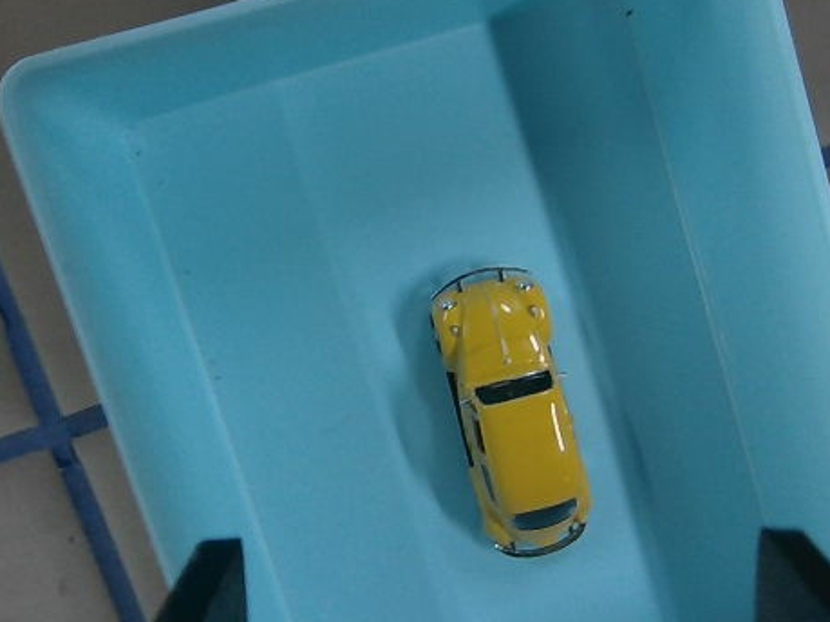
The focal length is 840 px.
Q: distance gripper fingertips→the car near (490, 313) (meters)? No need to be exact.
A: 0.18 m
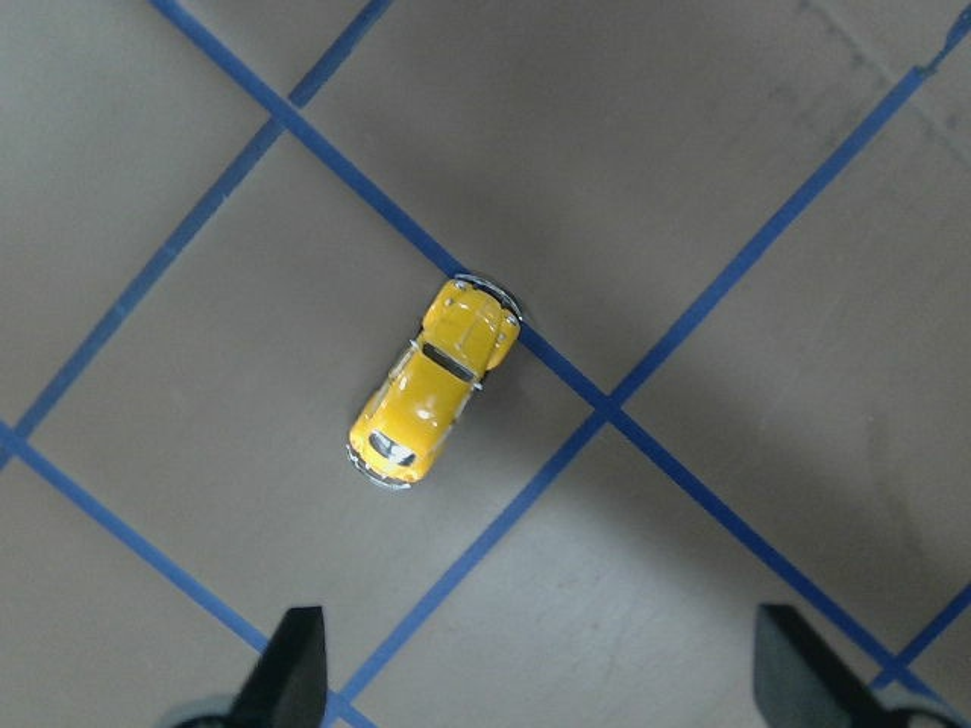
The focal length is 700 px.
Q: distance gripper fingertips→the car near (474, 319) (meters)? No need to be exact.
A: 0.23 m
